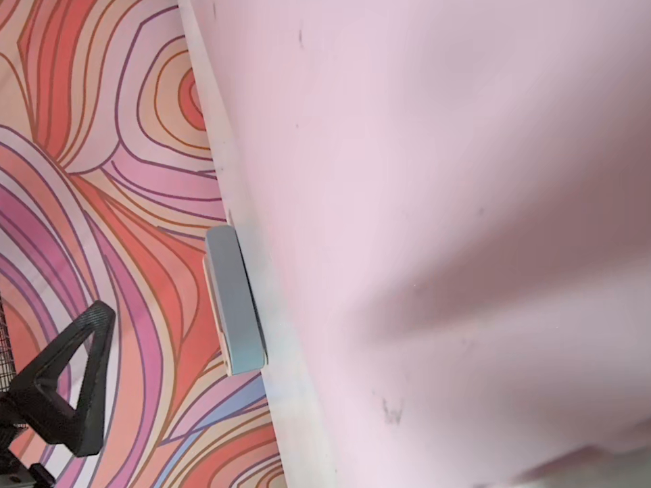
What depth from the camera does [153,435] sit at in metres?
0.554

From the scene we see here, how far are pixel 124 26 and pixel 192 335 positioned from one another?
40.8 cm

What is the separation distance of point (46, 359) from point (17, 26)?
1.748ft

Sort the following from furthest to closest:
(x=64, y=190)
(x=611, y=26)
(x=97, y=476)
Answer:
(x=64, y=190), (x=97, y=476), (x=611, y=26)

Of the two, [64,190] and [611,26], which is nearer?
[611,26]

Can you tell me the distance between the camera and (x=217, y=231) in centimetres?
49.4

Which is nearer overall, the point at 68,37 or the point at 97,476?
the point at 97,476

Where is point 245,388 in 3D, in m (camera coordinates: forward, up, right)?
(0.593, -0.182, -0.107)

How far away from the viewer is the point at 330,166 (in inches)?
4.63

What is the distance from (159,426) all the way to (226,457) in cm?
9.4

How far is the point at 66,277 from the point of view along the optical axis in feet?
1.853

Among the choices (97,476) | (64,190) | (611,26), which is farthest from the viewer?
(64,190)

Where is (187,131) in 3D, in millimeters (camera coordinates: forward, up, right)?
(642, 143, -192)

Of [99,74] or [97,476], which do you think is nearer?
[97,476]

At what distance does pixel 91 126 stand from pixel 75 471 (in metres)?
0.408

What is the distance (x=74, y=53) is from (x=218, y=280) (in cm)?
38.5

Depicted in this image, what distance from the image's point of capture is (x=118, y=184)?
60.3cm

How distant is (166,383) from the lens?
22.46 inches

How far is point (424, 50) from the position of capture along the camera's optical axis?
0.244 ft

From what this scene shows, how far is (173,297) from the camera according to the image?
1.947ft

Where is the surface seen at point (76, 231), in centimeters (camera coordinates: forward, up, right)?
(57.9, 1.3, -31.8)

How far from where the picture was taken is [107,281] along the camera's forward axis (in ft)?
1.890

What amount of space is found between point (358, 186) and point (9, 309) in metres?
0.592
